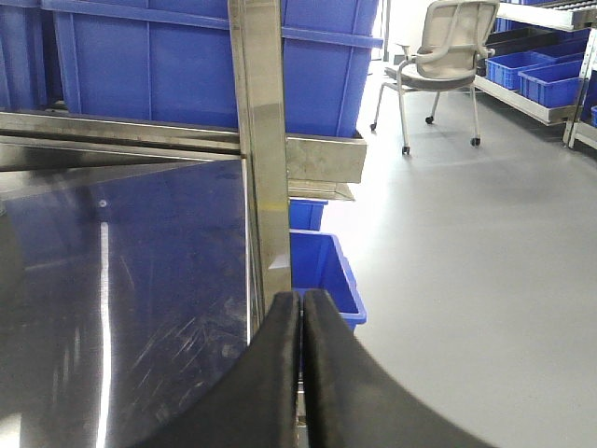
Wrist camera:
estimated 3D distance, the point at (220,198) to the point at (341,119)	1.0 ft.
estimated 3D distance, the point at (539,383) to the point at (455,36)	6.6 ft.
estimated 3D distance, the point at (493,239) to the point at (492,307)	1.6 ft.
